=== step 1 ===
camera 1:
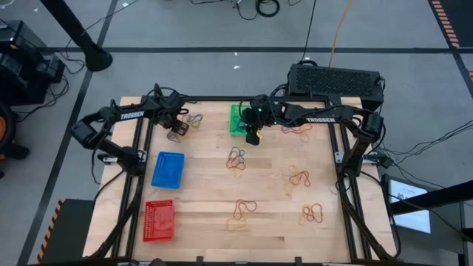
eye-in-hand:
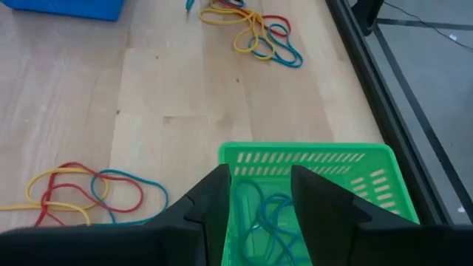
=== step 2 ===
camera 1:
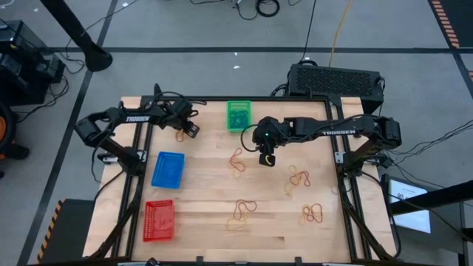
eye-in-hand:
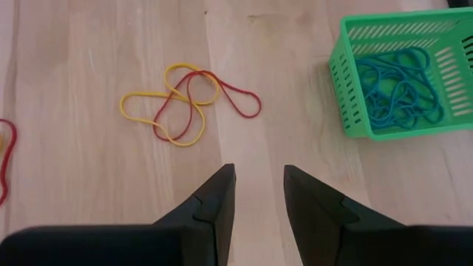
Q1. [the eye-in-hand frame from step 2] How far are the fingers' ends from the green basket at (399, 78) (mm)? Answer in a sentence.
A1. The green basket at (399, 78) is located 240 millimeters from the end effector's fingertips.

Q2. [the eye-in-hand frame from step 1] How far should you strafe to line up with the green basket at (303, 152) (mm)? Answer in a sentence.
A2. Measured left/right from the fingertips, the green basket at (303, 152) sits 45 millimeters to the right.

